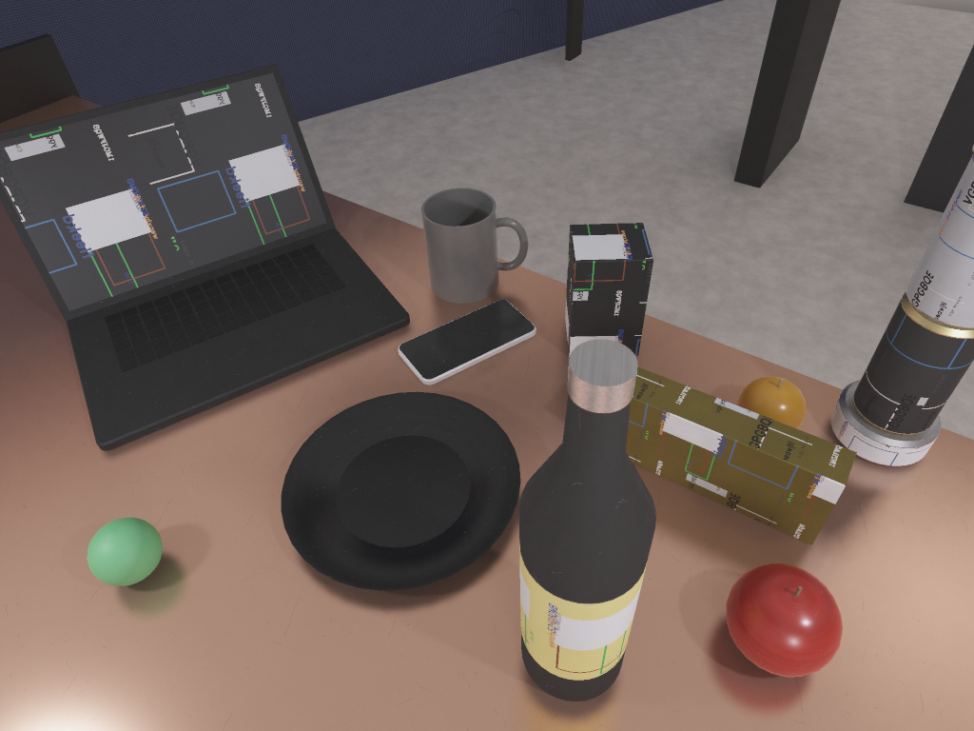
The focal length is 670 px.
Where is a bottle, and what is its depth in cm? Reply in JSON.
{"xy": [585, 534], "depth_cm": 33.9}
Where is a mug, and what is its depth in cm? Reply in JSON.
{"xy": [465, 247], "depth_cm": 74.9}
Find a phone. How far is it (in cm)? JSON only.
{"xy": [465, 341], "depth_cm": 74.3}
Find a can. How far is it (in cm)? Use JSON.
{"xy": [913, 371], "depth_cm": 54.2}
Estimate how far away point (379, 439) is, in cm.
65.1
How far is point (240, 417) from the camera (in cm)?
68.7
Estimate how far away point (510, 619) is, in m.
0.522
